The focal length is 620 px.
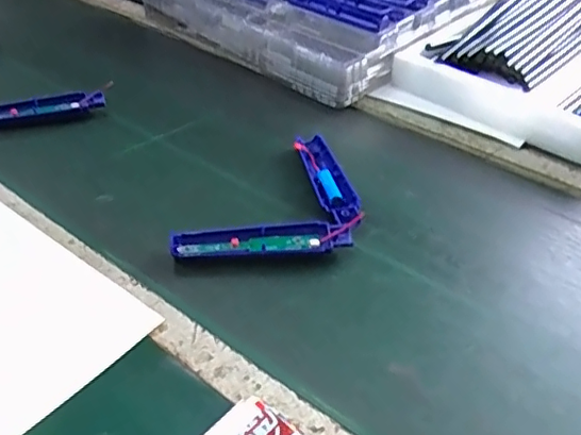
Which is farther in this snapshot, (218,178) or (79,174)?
(79,174)

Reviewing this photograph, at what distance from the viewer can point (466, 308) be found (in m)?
0.559

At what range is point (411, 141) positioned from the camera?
81.3cm

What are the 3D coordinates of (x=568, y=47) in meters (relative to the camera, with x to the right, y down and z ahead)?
(0.395, -0.242, 0.908)

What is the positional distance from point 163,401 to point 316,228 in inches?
9.23

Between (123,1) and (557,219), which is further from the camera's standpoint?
(123,1)

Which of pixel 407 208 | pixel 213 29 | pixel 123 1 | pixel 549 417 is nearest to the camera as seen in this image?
pixel 549 417

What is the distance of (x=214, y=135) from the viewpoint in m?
0.823

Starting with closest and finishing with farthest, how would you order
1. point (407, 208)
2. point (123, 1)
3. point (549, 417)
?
point (549, 417), point (407, 208), point (123, 1)

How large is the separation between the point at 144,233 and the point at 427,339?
0.340 meters

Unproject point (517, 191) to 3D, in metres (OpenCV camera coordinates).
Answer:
(0.257, -0.028, 0.715)

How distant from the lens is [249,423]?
43.0 centimetres

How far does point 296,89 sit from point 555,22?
0.407 m

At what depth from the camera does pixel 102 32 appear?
103.1cm

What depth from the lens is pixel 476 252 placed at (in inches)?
24.20

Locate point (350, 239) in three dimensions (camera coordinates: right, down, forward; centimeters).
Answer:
(5.8, 2.2, 60.3)

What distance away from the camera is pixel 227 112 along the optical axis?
87.0 centimetres

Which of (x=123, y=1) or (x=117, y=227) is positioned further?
(x=123, y=1)

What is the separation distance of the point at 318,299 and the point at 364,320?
4.6 centimetres

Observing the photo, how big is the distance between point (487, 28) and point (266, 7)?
32.3 cm

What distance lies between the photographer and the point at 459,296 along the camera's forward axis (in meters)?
0.569

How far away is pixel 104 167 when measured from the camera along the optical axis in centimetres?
80.0

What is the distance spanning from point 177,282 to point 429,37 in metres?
0.546
